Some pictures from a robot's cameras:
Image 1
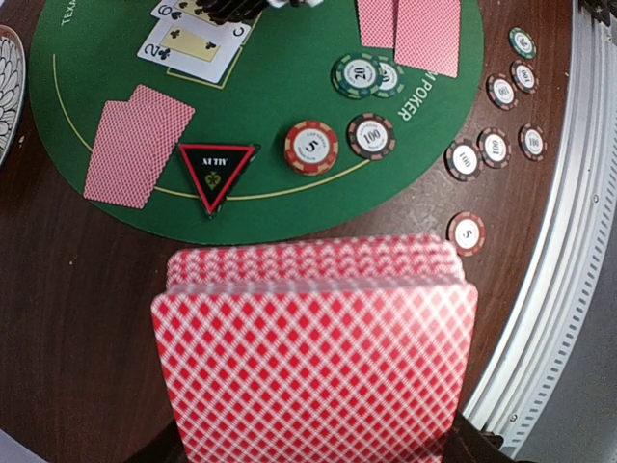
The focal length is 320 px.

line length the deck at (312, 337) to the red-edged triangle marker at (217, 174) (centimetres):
20
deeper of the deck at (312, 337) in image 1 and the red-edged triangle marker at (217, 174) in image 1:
red-edged triangle marker
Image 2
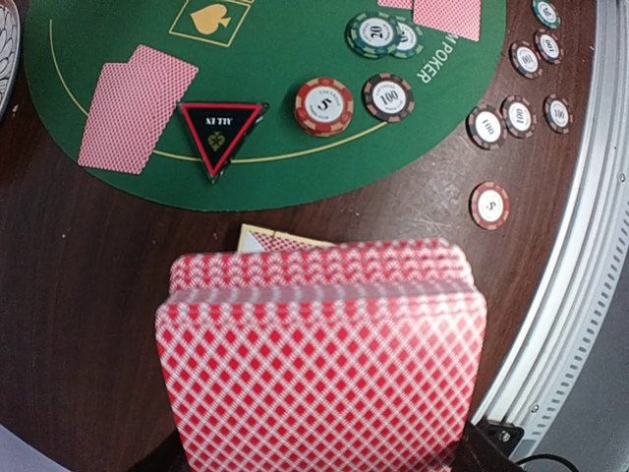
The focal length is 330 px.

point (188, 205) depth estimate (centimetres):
23
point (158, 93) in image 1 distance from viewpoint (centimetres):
23
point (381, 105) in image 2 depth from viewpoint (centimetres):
23
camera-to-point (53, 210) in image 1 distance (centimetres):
23
